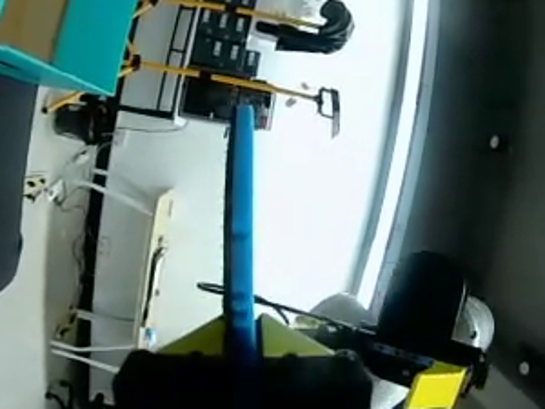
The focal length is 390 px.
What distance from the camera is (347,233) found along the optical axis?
3.300 metres

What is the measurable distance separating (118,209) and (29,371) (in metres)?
1.577

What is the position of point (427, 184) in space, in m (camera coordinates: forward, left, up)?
(3.026, -1.304, 0.153)

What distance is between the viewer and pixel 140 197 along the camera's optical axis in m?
3.075

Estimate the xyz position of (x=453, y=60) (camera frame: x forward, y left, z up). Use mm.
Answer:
(2895, -1593, 1208)

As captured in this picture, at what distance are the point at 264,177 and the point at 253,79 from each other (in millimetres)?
833

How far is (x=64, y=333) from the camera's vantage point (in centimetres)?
284.9

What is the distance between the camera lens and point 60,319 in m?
2.731

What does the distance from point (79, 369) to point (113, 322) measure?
64.9 centimetres

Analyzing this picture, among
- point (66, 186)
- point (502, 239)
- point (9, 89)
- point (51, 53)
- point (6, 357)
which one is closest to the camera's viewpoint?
point (9, 89)

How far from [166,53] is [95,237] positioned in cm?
171.5

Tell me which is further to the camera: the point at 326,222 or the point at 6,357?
the point at 326,222

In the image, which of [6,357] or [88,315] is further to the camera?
[88,315]

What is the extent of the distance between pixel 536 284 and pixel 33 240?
356.5 centimetres

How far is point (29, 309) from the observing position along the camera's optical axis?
2147 mm

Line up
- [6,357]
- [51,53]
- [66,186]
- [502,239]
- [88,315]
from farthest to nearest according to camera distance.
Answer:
[88,315], [502,239], [66,186], [6,357], [51,53]

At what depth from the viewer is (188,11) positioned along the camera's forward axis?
9.400 ft

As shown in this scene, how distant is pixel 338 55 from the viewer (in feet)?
10.055

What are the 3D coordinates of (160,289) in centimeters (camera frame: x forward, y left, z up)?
(317.9, 95.9, -75.3)

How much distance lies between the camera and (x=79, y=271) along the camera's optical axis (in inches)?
120.64

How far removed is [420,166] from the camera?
3.001 meters

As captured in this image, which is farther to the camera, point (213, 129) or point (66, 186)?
point (213, 129)

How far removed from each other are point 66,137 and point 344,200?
226.7cm
